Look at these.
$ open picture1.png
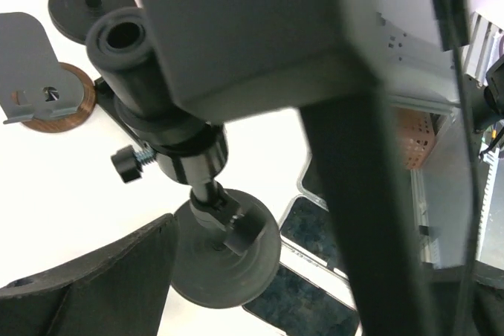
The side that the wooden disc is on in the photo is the left.
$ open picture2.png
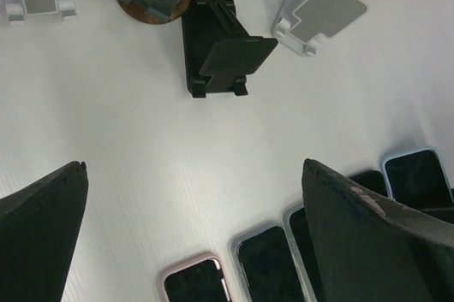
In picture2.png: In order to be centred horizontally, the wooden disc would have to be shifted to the right.
